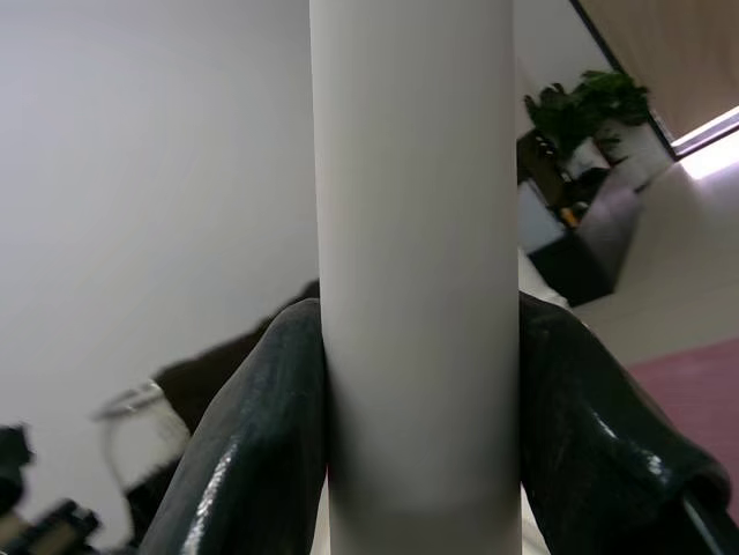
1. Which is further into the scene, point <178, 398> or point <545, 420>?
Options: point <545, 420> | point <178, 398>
point <178, 398>
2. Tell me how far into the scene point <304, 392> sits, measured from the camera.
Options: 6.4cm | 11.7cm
6.4cm
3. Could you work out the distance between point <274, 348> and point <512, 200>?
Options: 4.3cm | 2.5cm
4.3cm
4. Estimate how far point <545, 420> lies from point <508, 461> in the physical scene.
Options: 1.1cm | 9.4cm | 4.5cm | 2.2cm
1.1cm
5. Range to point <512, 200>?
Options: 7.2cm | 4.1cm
7.2cm
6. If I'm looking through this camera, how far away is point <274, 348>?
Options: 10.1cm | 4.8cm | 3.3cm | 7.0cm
7.0cm
